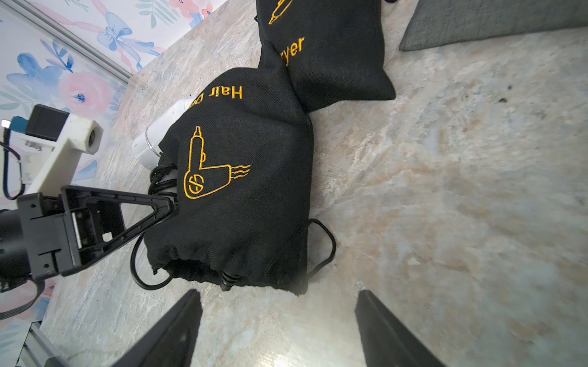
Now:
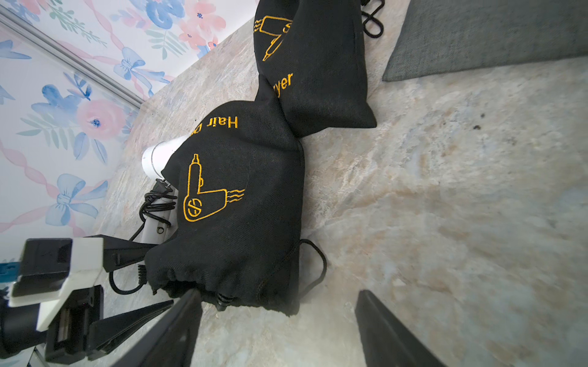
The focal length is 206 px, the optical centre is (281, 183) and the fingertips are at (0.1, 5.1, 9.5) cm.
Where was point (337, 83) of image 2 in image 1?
[354, 48]
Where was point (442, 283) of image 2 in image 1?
[460, 261]
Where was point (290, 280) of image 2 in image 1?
[299, 260]
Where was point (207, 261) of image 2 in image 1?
[213, 239]
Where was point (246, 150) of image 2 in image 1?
[252, 123]
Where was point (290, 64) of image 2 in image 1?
[301, 27]
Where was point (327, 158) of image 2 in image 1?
[337, 135]
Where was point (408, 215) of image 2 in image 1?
[424, 193]
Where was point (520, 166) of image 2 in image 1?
[548, 141]
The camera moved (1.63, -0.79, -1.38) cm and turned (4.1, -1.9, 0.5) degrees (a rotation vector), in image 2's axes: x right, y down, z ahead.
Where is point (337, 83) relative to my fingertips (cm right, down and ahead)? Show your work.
In image 1: (354, 48)
Lens distortion: small
Without the rotation = (354, 48) rotated by (-4.1, 1.9, -0.5) degrees = (357, 66)
Disparity in x = 357 − 337 = 20 px
Pixels from centre = 357 − 281 = 76 px
Depth = (focal length × move right − pixels from centre × move ahead) / disparity = (206 × 1.63 − 76 × (-1.38)) / 20 = (335.78 − (-104.88)) / 20 = 440.66 / 20 = 22.0 cm
Right of the camera ≈ 6.1 cm
Down from the camera ≈ -10.1 cm
From the fingertips = (right, down, depth) − fingertips = (6.1, -10.1, 22.0) − (0.1, 5.1, 9.5) = (6.0, -15.2, 12.5) cm
Is that point where the fingertips would close? no
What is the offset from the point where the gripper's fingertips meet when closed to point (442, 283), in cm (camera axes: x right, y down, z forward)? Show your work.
In image 1: (460, 261)
Lens distortion: small
Without the rotation = (460, 261) rotated by (-4.1, 1.9, -0.5) degrees = (479, 279)
Disparity in x = 479 − 442 = 37 px
Pixels from centre = 479 − 281 = 198 px
Depth = (focal length × move right − pixels from centre × move ahead) / disparity = (206 × 1.63 − 198 × (-1.38)) / 37 = (335.78 − (-273.24)) / 37 = 609.02 / 37 = 16.5 cm
Right of the camera ≈ 13.0 cm
Down from the camera ≈ 7.4 cm
From the fingertips = (right, down, depth) − fingertips = (13.0, 7.4, 16.5) − (0.1, 5.1, 9.5) = (12.9, 2.3, 7.0) cm
Is that point where the fingertips would close? no
